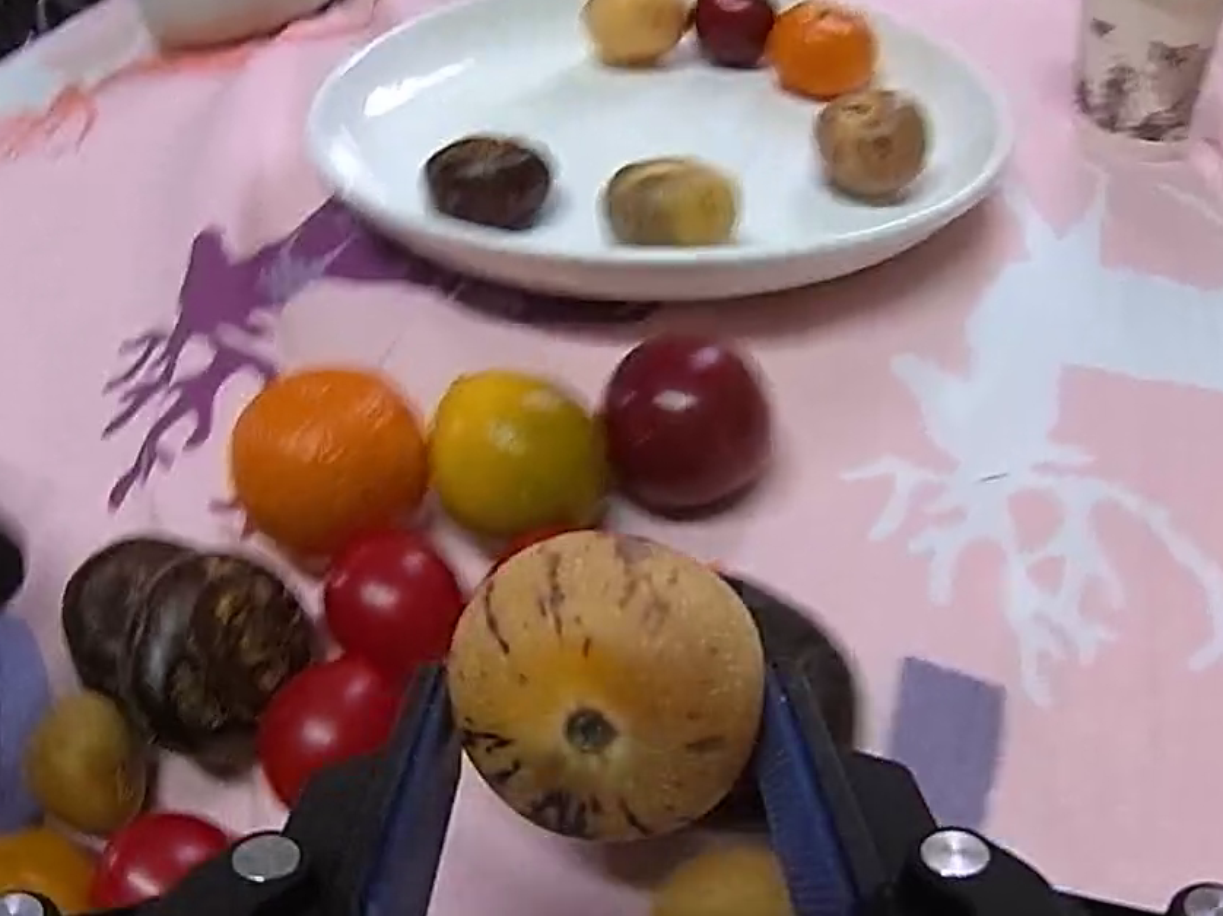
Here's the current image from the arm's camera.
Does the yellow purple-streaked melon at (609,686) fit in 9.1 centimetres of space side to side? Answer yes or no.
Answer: Yes
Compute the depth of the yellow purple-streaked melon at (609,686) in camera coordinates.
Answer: Approximately 10.2 centimetres
